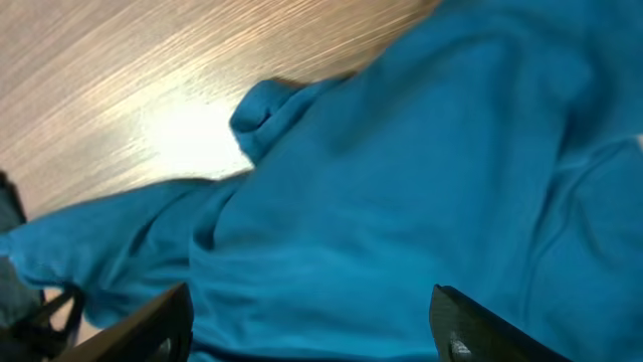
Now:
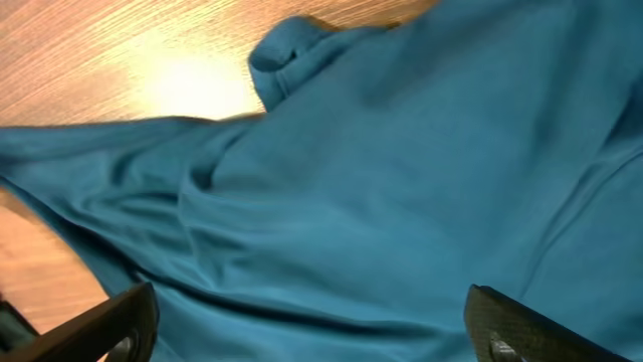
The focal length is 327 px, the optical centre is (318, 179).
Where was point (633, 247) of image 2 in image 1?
[601, 258]
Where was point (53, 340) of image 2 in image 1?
on the gripper
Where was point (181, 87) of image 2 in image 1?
[166, 142]
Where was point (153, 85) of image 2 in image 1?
[141, 142]
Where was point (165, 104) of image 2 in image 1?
[153, 158]
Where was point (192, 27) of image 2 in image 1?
[171, 89]
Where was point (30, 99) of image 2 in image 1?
[34, 162]
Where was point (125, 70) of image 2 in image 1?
[115, 131]
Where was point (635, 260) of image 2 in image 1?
[606, 270]
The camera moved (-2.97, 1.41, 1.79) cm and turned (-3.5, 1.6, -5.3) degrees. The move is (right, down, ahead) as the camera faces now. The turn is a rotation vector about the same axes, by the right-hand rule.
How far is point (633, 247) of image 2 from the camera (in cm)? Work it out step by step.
Match in image 1: (601, 258)
Lens distortion: small
Corrected for the turn = (601, 258) rotated by (3.5, -1.6, 5.3) degrees = (574, 260)
Shift in x = 574 − 633 = -59 px
Pixels from centre = 574 − 318 = 256 px
Depth = (focal length × move right − pixels from centre × move ahead) ÷ shift = (327 × (-2.97) − 256 × 1.79) ÷ (-59) = (-971.19 − 458.24) ÷ (-59) = -1429.43 ÷ (-59) = 24.2 cm
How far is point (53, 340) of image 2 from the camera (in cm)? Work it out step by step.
Match in image 1: it moves with the camera, so can't triangulate
Depth by eye ≈ 6.1 cm
